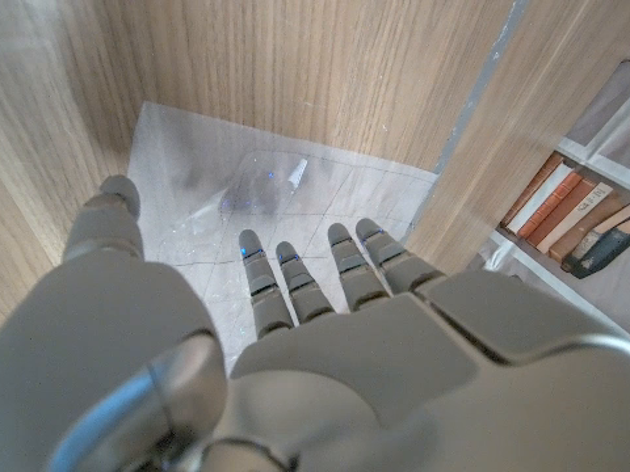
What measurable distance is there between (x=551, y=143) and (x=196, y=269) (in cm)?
51.6

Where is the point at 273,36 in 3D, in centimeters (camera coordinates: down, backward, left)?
(-10.0, -16.0, 2.4)

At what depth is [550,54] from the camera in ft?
1.073

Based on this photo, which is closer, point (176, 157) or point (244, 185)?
point (176, 157)

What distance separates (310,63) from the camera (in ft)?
0.598

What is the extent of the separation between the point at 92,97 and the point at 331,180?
178 millimetres

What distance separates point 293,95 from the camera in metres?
0.188

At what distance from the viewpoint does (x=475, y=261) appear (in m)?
0.651

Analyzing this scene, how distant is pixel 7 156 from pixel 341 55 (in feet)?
0.623

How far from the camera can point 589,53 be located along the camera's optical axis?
14.49 inches

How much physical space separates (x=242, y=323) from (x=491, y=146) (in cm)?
34.6

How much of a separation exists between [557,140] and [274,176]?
1.511 feet

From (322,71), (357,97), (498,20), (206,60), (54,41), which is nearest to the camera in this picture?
(54,41)

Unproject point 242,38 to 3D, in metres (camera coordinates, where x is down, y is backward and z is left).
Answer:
(-0.095, -0.151, 0.039)

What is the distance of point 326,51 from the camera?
0.604ft

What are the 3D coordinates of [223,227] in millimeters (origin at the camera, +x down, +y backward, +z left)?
(-6, -221, 72)

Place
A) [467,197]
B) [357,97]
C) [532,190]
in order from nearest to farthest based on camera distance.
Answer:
[357,97], [467,197], [532,190]

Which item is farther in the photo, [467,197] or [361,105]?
[467,197]

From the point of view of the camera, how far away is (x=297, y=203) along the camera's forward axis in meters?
0.251

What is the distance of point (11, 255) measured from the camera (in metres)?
0.142

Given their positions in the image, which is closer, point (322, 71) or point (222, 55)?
point (222, 55)

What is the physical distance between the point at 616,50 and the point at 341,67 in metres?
0.390

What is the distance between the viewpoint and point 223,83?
0.158 meters
